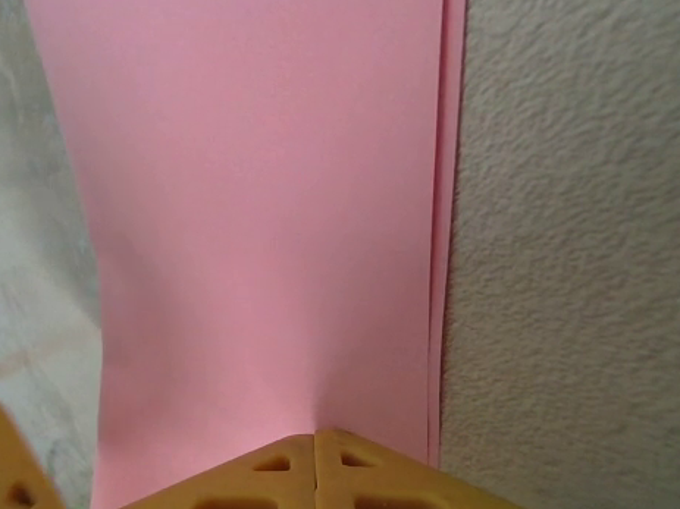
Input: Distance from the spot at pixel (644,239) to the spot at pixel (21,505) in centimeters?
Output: From the spot at pixel (21,505) to the spot at pixel (644,239) it is 11.8 centimeters.
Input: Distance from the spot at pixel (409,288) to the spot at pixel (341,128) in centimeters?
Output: From the spot at pixel (341,128) to the spot at pixel (409,288) it is 1.9 centimeters.
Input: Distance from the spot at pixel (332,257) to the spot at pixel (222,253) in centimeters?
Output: From the spot at pixel (222,253) to the spot at pixel (332,257) it is 2.7 centimeters.
